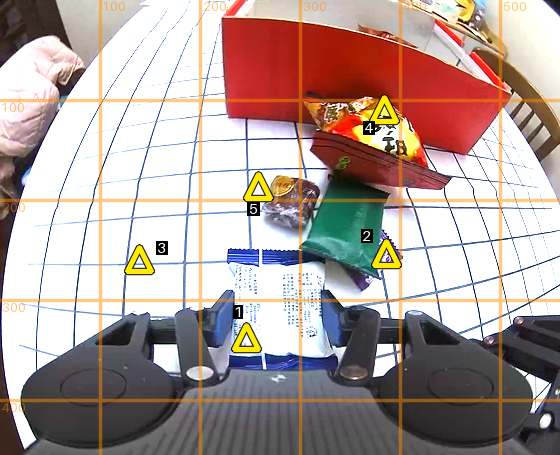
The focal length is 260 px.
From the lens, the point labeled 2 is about 17.9 cm away.
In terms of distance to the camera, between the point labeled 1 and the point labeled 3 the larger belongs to the point labeled 3.
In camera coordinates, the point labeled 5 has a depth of 20.8 cm.
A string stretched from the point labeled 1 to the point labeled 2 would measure 11.4 cm.
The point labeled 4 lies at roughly 17.0 cm from the camera.
